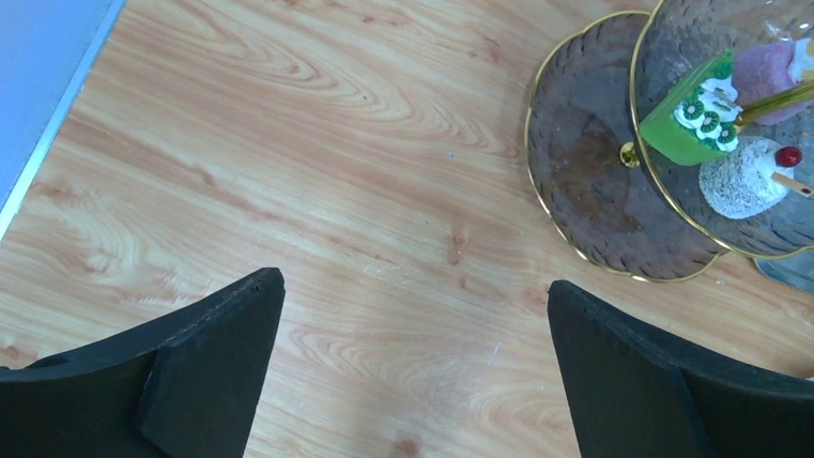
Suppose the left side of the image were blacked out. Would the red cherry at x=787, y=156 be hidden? No.
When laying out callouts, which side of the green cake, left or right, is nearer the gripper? Left.
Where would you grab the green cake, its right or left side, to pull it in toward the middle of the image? Left.
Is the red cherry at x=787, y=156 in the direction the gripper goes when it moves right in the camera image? Yes.
